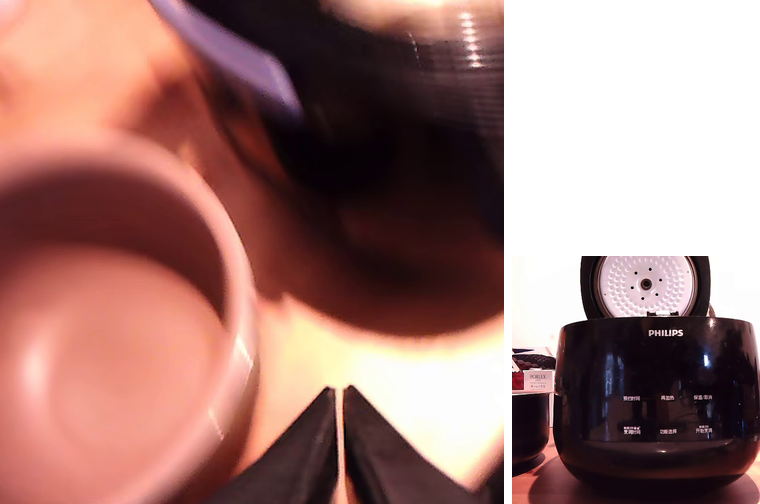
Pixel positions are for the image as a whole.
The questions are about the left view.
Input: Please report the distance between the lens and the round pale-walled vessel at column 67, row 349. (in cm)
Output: 33 cm
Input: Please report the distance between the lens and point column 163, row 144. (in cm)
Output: 40 cm
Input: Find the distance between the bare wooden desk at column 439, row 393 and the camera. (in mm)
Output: 307 mm
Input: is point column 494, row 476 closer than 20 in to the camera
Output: Yes
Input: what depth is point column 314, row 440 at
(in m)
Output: 0.10 m
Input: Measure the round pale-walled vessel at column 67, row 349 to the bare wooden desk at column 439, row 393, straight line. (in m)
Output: 0.21 m
